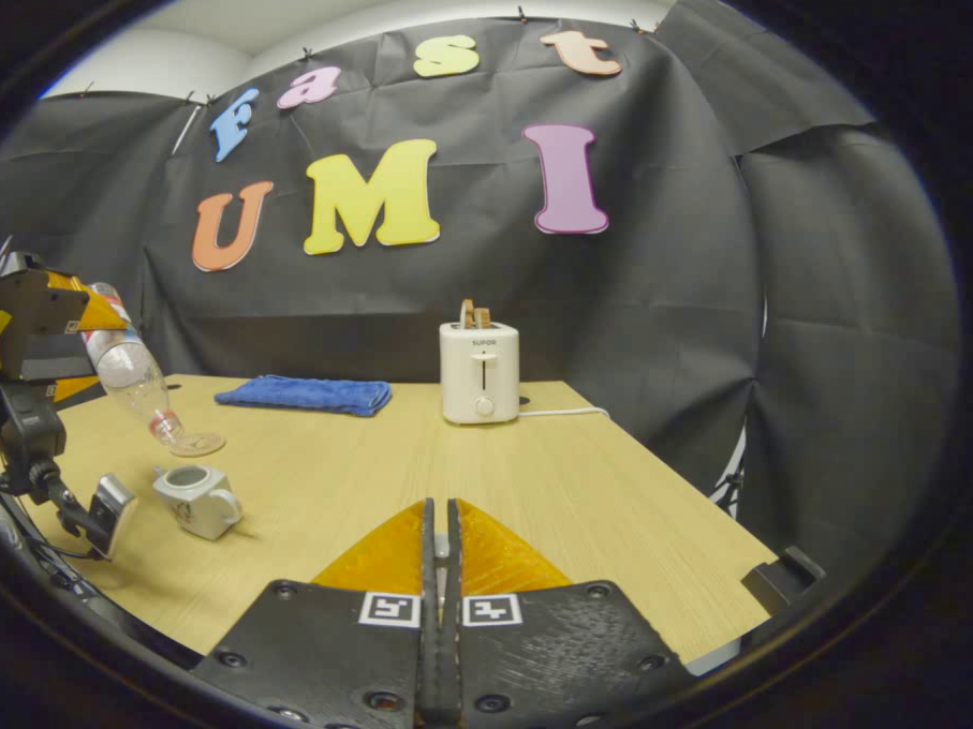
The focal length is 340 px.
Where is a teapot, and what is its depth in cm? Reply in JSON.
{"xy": [196, 499], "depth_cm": 18.5}
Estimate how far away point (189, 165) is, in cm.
77.7
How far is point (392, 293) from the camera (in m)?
0.721
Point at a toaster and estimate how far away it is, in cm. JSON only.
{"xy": [478, 372], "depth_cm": 49.7}
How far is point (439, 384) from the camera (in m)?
0.751
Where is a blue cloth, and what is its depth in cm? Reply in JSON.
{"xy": [306, 395], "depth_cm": 60.1}
